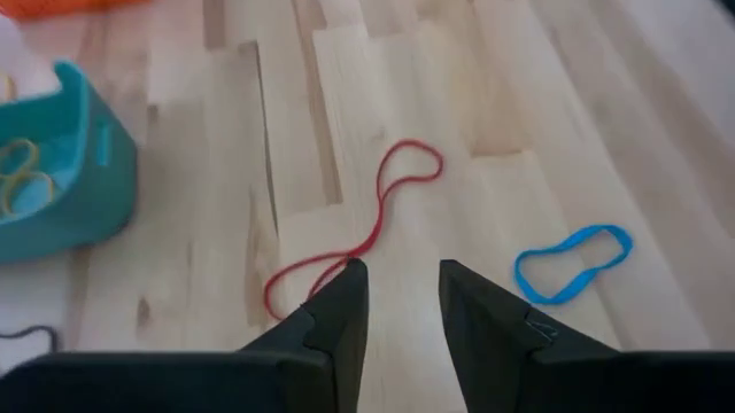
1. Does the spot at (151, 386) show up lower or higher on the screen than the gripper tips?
lower
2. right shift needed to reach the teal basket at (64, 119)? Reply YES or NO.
NO
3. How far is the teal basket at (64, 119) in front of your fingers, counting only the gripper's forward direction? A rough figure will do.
about 16 cm
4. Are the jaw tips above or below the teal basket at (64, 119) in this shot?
below
